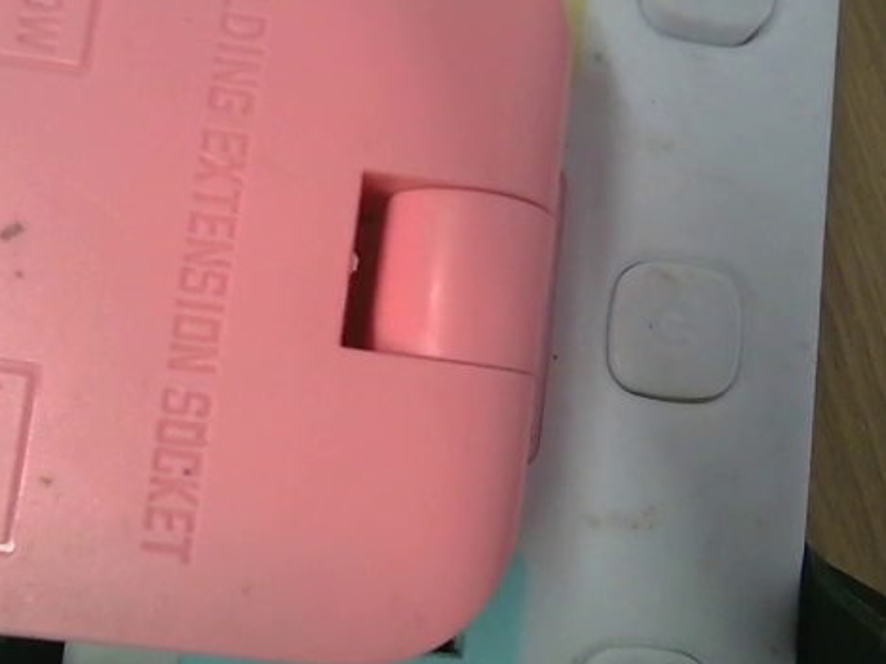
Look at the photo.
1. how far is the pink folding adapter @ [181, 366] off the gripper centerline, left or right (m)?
0.020 left
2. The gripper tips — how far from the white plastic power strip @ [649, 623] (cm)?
3.0
